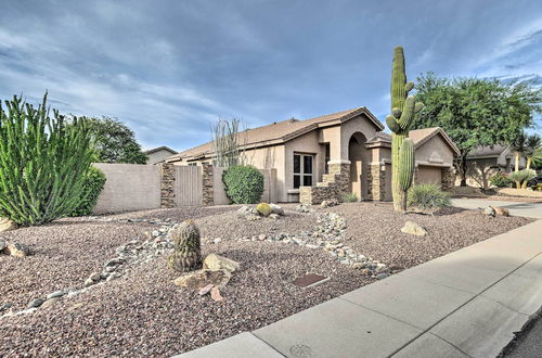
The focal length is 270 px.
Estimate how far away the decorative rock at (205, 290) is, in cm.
335.5
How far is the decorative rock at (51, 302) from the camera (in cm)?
336.6
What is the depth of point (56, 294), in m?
3.71
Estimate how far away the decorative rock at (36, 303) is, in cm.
348.6
